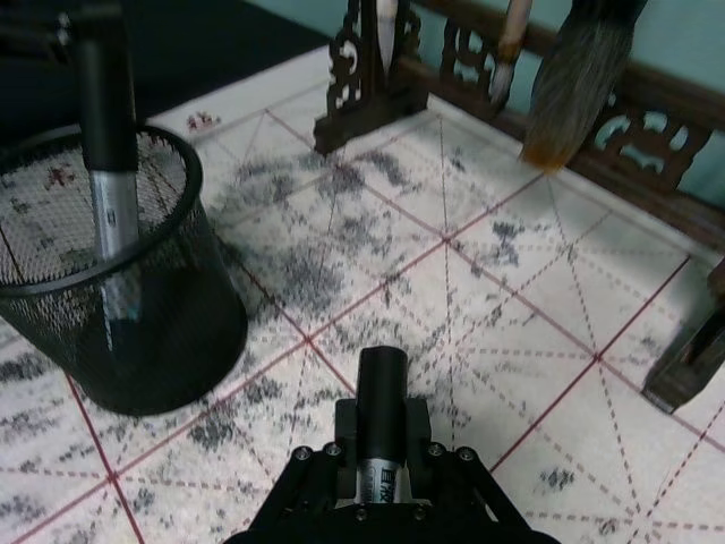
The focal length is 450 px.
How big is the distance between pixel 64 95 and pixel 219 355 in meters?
0.32

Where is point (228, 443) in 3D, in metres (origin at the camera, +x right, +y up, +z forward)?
(-0.057, -0.074, 0.192)

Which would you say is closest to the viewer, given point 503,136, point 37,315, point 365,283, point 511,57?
point 37,315

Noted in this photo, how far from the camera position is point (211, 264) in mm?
183

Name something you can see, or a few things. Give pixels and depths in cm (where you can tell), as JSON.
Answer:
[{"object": "black water-based marker", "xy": [383, 396]}, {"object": "holder", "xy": [159, 330], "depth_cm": 16.6}]

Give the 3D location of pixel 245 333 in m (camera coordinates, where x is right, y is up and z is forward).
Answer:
(-0.058, -0.031, 0.226)

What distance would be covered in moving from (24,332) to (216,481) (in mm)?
92

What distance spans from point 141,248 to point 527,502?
0.17 metres

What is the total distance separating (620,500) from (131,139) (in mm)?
237

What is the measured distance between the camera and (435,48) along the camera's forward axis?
374 millimetres

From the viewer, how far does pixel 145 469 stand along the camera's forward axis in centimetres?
18.6

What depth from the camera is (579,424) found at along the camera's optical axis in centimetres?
19.4

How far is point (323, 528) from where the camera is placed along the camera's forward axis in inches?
3.89

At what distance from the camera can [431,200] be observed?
0.29 m

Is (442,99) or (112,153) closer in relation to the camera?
(112,153)

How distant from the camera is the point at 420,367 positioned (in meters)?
0.21

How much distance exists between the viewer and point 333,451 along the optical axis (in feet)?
0.45

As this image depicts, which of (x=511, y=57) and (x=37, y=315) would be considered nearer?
(x=37, y=315)
